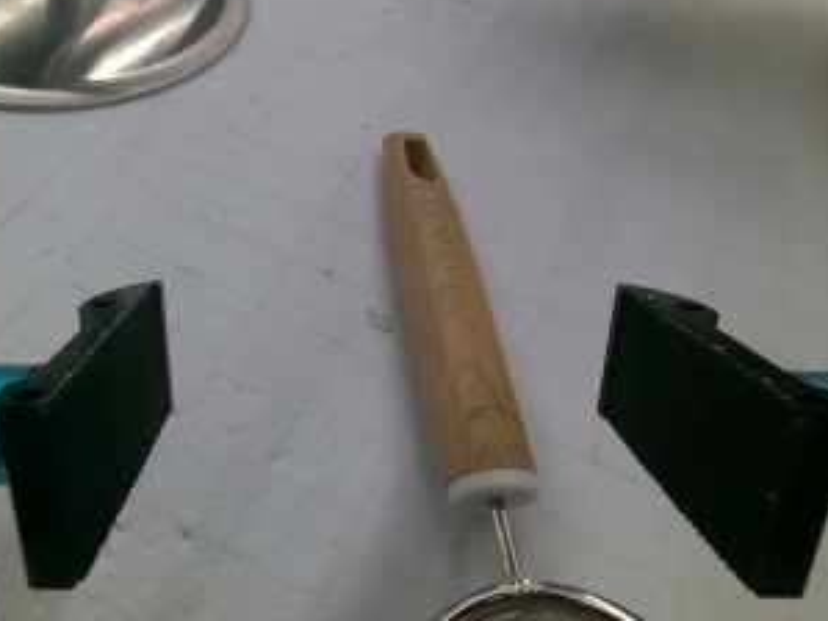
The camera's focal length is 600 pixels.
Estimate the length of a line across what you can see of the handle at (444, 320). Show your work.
Physical size ~ 2.0 cm
Edge pixels: (410, 329), (488, 311)
Size in pixels = sqrt((488 - 410)**2 + (329 - 311)**2) = 80 px
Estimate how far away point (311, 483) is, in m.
0.140
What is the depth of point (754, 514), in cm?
6.9
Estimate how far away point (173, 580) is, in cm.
12.5
